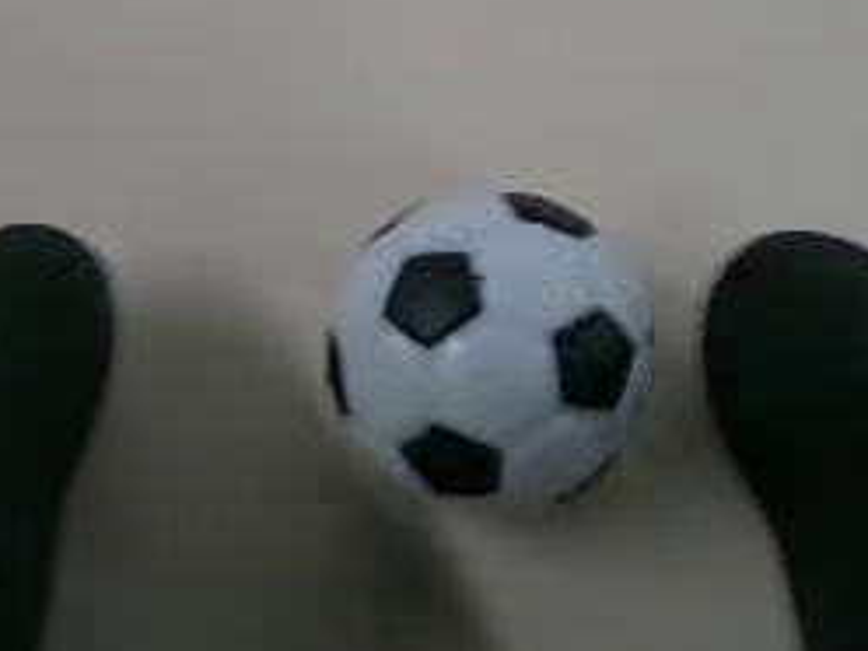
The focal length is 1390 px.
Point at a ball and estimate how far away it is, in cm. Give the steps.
Location: (491, 344)
Endpoints: (325, 331), (653, 357)
Span in the image = √((653 - 325)² + (357 - 331)²) = 329 px
True span ≈ 2.2 cm
Depth = focal length · true span / span in the image = 1390 · 2.2 / 329 = 9.3 cm
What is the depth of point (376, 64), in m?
0.122
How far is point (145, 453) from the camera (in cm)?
9.8
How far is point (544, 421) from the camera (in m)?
0.088
